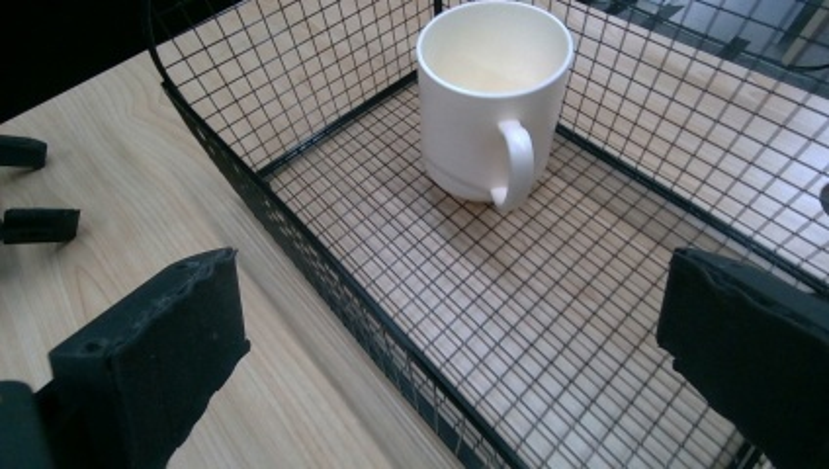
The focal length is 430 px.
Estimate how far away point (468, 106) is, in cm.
20.8
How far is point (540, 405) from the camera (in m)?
0.21
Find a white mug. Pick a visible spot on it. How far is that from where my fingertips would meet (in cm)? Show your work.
Where the fingertips would meet: pixel (447, 258), depth ≈ 11.2 cm
White mug: pixel (493, 43), depth ≈ 25.9 cm
Ahead = object depth - fingertip depth = 25.9 - 11.2 = 14.7 cm
Right of the fingertips ≈ 4.0 cm
Down from the fingertips ≈ -12.3 cm
Straight-line distance = √(ahead² + right² + down²) = √(14.7² + 4.0² + (-12.3)²) = 19.6 cm
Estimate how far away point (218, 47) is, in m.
0.42
